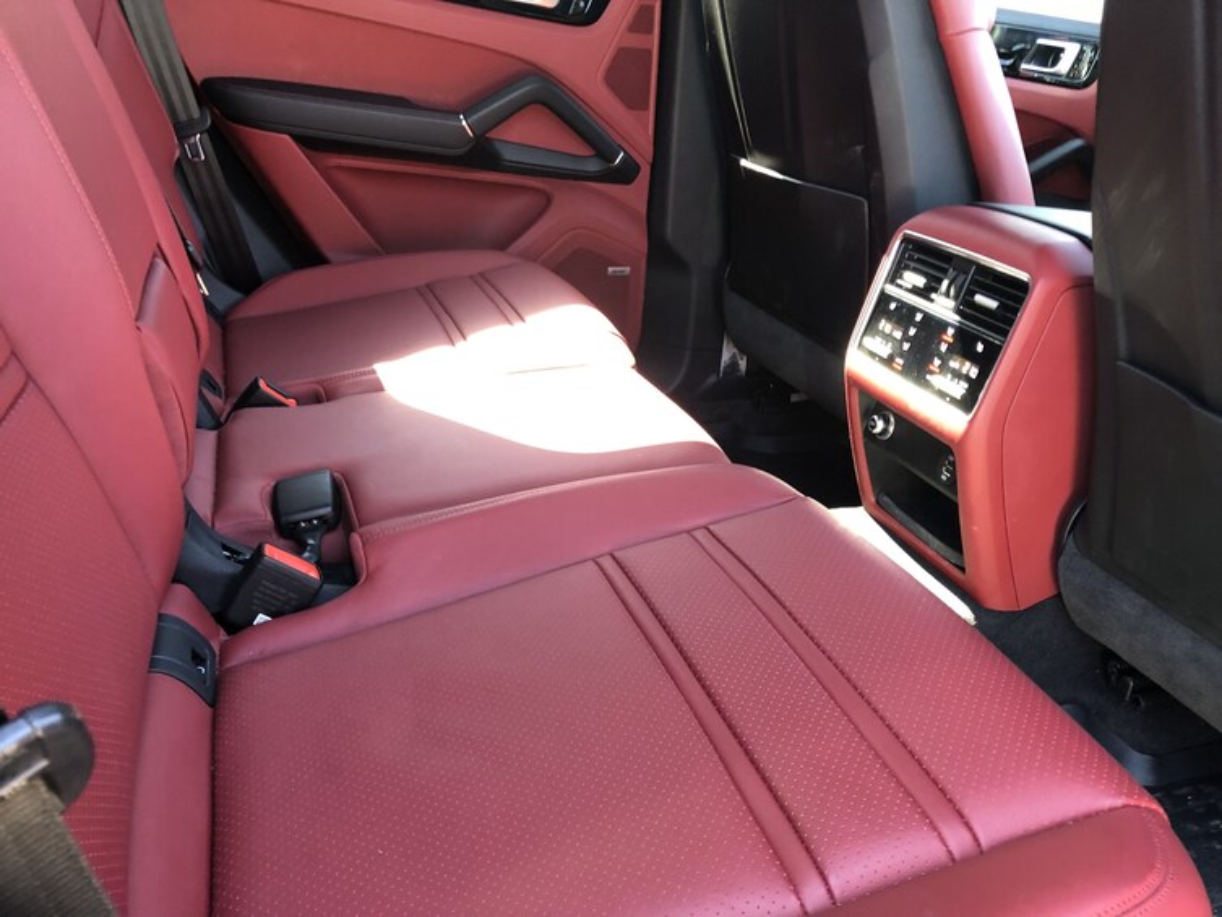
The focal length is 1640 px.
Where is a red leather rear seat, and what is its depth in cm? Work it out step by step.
Location: (445, 445)
Edges: (197, 474), (693, 421)
Apparent span = √((693 − 197)² + (474 − 421)²) = 499 px
Actual span ≈ 37.7 cm
Depth = focal length × actual span ÷ apparent span = 1640 × 37.7 ÷ 499 = 123.9 cm
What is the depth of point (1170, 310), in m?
1.021
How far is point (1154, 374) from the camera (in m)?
1.065
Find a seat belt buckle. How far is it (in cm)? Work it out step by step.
Location: (271, 588)
Edges: (221, 620), (312, 563)
Apparent span = √((312 − 221)² + (620 − 563)²) = 107 px
Actual span ≈ 6.9 cm
Depth = focal length × actual span ÷ apparent span = 1640 × 6.9 ÷ 107 = 105.8 cm
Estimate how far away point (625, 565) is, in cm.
103.9
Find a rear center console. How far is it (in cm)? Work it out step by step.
Location: (976, 396)
Edges: (976, 208), (982, 604)
Apparent span = √((982 − 976)² + (604 − 208)²) = 396 px
Actual span ≈ 29.8 cm
Depth = focal length × actual span ÷ apparent span = 1640 × 29.8 ÷ 396 = 123.4 cm
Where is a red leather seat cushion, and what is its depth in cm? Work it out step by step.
Location: (661, 736)
Edges: (223, 727), (1156, 809)
Apparent span = √((1156 − 223)² + (809 − 727)²) = 937 px
Actual span ≈ 51.5 cm
Depth = focal length × actual span ÷ apparent span = 1640 × 51.5 ÷ 937 = 90.1 cm
